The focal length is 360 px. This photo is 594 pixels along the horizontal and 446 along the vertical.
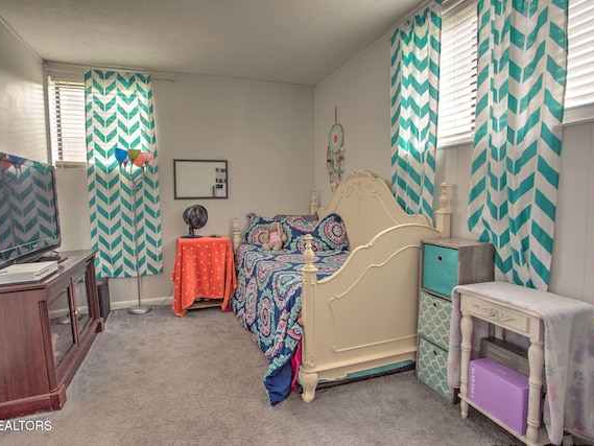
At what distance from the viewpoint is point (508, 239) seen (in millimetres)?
1953

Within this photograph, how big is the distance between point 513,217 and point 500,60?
0.84 meters

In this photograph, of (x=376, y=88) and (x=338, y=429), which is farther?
(x=376, y=88)

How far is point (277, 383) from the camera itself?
6.83 ft

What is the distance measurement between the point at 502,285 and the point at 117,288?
3.48m

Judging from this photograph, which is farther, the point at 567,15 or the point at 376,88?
the point at 376,88

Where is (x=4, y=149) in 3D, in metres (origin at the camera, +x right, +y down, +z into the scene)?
(-2.11, -0.53, 2.60)

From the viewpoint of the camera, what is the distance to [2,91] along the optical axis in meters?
2.61

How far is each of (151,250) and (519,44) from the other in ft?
11.4

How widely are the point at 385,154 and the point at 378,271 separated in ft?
3.90

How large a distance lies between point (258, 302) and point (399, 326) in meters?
1.08

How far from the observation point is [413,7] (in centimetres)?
254

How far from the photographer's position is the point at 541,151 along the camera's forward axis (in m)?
1.76

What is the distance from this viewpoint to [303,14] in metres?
2.57

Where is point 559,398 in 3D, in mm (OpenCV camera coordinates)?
(1054, 706, 1480)

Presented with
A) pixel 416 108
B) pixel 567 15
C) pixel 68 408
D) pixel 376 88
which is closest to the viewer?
pixel 567 15

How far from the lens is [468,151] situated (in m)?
2.29

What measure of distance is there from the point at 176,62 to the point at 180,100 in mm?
436

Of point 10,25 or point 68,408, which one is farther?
point 10,25

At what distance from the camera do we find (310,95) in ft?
14.1

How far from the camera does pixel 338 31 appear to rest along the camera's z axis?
2871 millimetres

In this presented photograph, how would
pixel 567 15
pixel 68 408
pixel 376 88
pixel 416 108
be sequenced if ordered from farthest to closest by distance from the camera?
pixel 376 88 > pixel 416 108 > pixel 68 408 > pixel 567 15

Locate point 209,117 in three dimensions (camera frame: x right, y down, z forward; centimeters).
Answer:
(-95, -115, 394)
